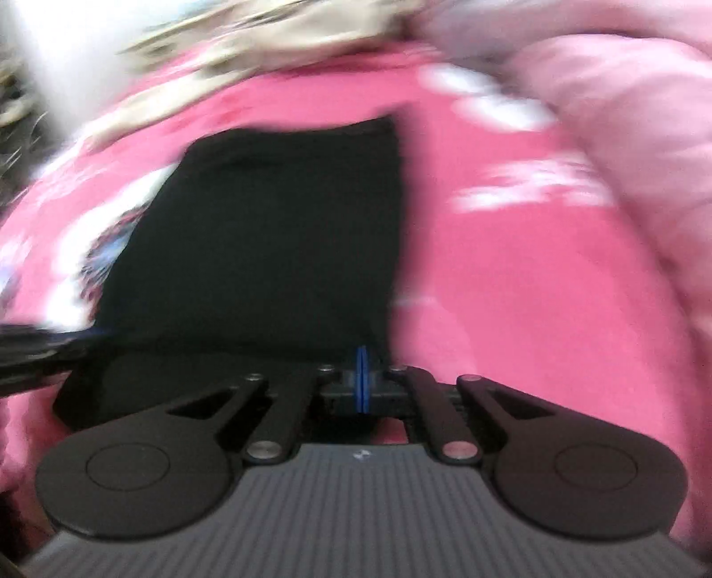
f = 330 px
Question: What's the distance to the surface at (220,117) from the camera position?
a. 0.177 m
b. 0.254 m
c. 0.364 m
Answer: c

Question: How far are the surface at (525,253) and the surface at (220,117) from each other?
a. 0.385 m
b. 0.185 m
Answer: a

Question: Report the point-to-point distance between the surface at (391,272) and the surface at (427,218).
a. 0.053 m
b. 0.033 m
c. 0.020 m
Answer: a

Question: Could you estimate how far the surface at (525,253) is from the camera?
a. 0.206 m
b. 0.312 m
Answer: a

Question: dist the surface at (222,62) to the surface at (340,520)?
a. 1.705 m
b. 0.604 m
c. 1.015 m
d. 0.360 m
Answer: b

